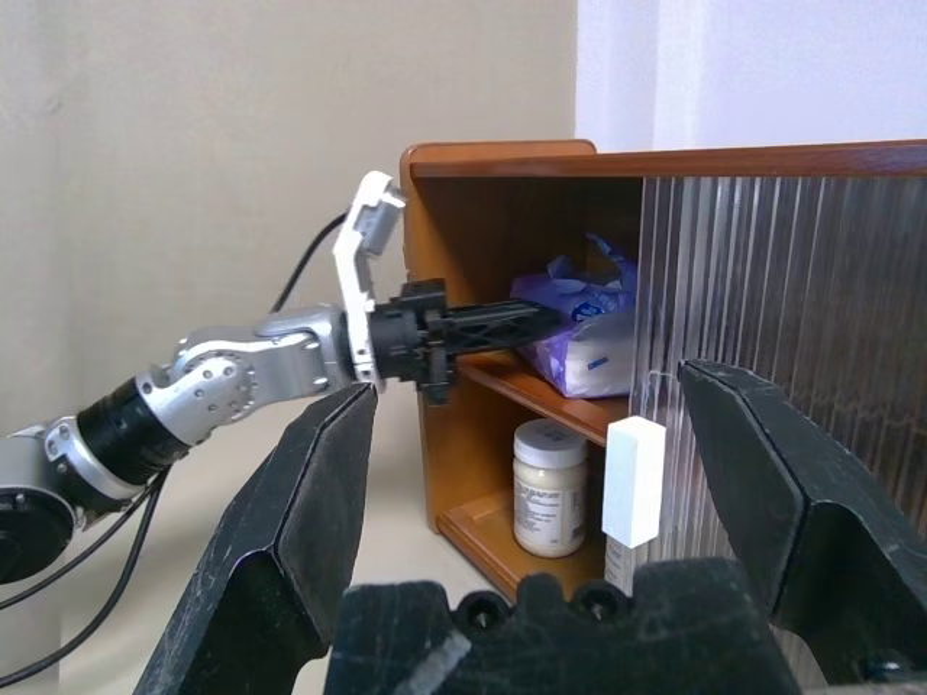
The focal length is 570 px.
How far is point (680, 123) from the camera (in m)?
0.769
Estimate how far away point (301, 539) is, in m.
0.073
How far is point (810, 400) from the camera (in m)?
0.210
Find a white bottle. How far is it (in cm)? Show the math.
Location: (548, 466)
Edge pixels: (514, 487), (584, 487)
Apparent span = 584 - 514 = 70 px
Actual span ~ 4.9 cm
Depth = focal length * actual span / apparent span = 570 * 4.9 / 70 = 39.9 cm
